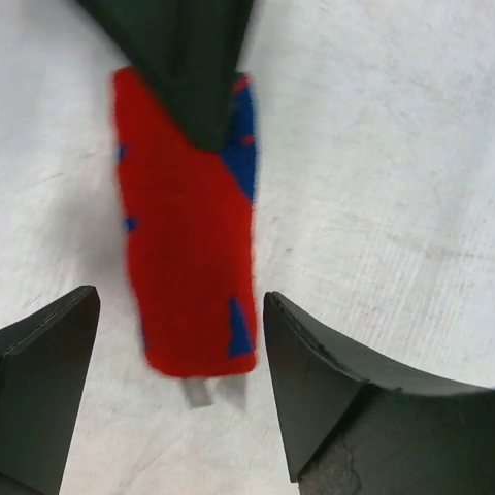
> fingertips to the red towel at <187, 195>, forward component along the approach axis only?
1.6in forward.
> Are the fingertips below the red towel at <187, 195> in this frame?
Yes.
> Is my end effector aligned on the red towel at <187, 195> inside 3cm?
yes
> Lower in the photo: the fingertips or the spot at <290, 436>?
The spot at <290, 436>.
